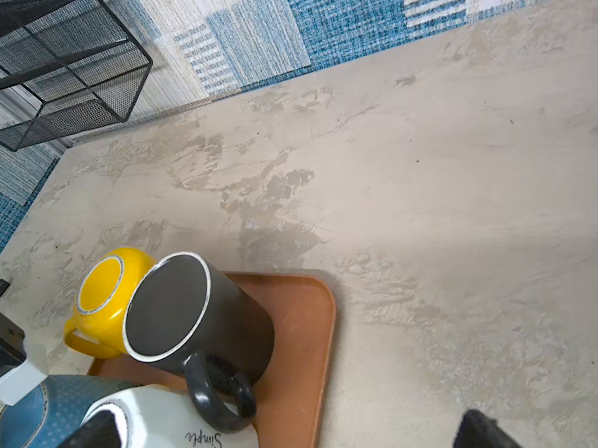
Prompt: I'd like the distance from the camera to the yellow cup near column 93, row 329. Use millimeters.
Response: About 279 mm.

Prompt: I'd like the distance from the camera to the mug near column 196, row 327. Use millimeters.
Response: About 227 mm.

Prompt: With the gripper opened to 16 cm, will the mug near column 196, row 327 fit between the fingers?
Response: Yes.

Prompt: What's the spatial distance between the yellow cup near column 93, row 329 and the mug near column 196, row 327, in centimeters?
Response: About 11.1 cm.

